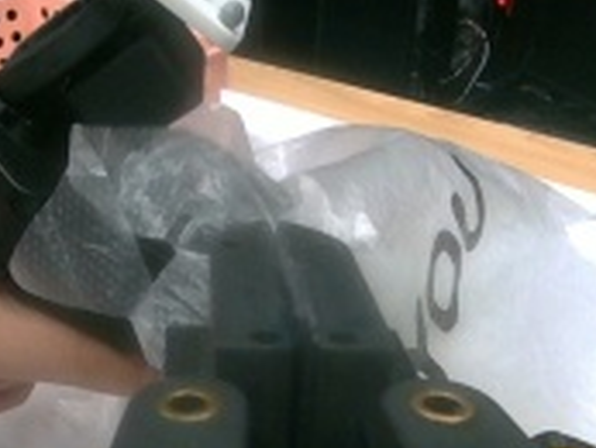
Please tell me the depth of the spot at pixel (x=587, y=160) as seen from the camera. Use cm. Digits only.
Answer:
49.7
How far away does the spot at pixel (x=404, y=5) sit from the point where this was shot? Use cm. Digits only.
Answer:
167.2
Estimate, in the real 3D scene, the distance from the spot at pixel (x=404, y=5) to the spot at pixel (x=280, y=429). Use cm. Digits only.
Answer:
167.9
